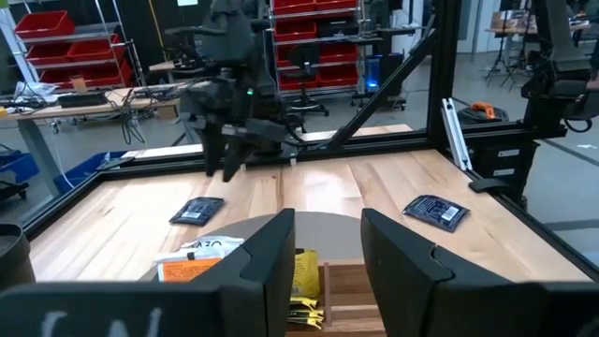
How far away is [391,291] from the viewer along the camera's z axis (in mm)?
79

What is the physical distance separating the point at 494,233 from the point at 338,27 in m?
4.08

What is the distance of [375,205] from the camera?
472 millimetres

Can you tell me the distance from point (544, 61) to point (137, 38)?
179.44 inches

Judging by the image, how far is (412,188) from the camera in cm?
50.6

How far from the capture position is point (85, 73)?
12.535 ft

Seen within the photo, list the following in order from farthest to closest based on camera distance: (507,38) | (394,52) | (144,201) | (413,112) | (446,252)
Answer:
1. (507,38)
2. (394,52)
3. (413,112)
4. (144,201)
5. (446,252)

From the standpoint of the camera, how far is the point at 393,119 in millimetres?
3200

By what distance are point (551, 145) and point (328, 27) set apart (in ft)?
9.19

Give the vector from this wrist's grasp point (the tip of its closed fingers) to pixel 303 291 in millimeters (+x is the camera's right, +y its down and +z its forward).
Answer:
(-9, 86, 154)

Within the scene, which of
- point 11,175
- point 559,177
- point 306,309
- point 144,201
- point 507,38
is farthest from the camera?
point 507,38

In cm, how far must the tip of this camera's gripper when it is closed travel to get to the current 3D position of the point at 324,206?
37.6

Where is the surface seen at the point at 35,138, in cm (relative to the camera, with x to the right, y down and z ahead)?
(-201.3, -25.0, 226.1)

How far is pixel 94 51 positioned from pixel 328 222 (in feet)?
14.77

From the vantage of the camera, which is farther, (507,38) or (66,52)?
(507,38)

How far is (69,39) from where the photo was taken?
11.821 feet

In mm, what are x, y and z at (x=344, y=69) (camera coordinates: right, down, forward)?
(580, -1372, 4093)

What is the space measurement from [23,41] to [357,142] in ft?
15.25

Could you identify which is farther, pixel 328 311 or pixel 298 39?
pixel 298 39

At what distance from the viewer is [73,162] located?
283.7 cm

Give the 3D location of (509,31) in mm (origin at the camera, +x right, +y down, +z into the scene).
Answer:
(2664, -1794, 3845)

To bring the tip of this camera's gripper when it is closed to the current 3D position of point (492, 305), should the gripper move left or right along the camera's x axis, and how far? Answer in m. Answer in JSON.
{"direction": "right", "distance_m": 0.017}

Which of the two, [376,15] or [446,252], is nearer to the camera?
[446,252]

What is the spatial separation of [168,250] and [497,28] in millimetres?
5070

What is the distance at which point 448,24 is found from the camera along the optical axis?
541 mm

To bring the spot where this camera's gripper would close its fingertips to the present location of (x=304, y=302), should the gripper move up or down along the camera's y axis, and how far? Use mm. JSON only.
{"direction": "down", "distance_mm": 82}

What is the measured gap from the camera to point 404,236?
0.08m
